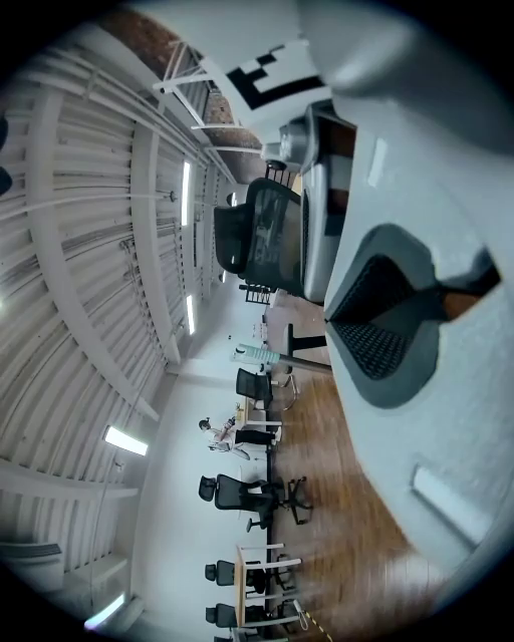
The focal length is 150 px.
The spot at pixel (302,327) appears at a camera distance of 2.45 metres.
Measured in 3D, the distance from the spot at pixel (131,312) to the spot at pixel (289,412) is 3.24 metres.
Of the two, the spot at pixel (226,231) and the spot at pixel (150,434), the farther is the spot at pixel (150,434).
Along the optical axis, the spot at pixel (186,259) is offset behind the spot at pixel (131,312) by 1.77 metres.
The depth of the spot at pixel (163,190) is 2.18 metres.
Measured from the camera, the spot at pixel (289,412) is 2.32 metres away.
